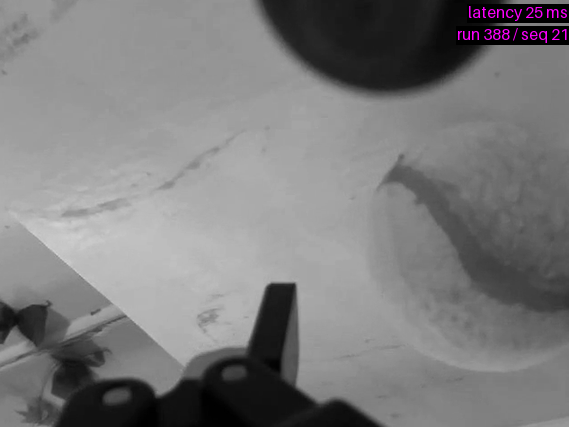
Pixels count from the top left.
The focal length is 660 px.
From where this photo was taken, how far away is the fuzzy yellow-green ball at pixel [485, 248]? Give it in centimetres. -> 13.6
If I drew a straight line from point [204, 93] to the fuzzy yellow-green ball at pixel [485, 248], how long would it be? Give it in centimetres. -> 9.3
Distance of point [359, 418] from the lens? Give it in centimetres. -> 9.4
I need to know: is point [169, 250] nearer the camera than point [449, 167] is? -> No
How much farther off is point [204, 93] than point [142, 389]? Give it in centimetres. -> 7.6
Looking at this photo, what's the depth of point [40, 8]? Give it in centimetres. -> 18.4
